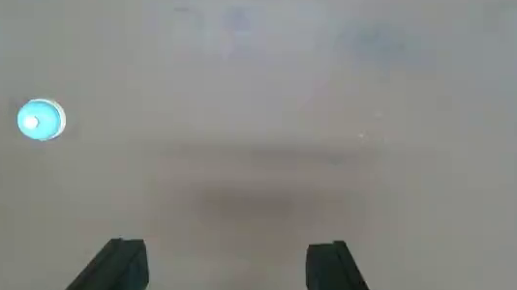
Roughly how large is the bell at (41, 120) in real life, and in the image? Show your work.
Real size ~ 6.2 cm
Endpoints: (41, 99), (41, 140)
Size in pixels = 140 - 99 = 41 px
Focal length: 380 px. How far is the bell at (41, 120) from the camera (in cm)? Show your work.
Distance from the camera = focal length * real size / size in pixels = 380 * 6.2 / 41 = 57.5 cm
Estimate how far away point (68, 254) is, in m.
0.609
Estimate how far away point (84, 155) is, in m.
0.585
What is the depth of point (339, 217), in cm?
60.2
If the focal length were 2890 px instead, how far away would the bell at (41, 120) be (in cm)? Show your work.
Distance from the camera = focal length * real size / size in pixels = 2890 * 6.2 / 41 = 437.0 cm
